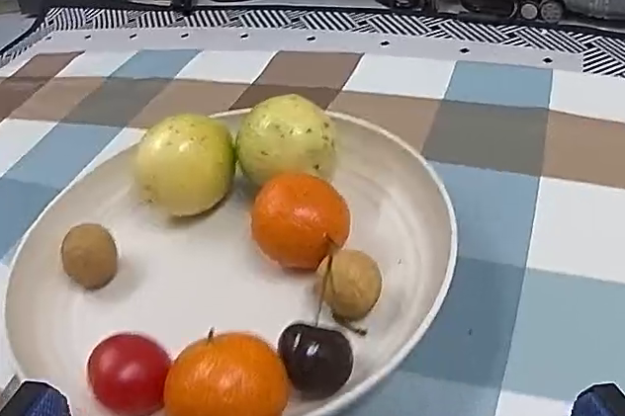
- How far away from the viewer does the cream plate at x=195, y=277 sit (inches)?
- I'd say 11.2 inches.
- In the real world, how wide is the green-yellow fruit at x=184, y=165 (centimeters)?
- 5.0 centimeters
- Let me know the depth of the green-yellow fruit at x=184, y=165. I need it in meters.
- Estimated at 0.291 meters.
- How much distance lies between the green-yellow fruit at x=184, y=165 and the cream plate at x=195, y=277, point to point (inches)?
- Best guess: 2.1 inches.
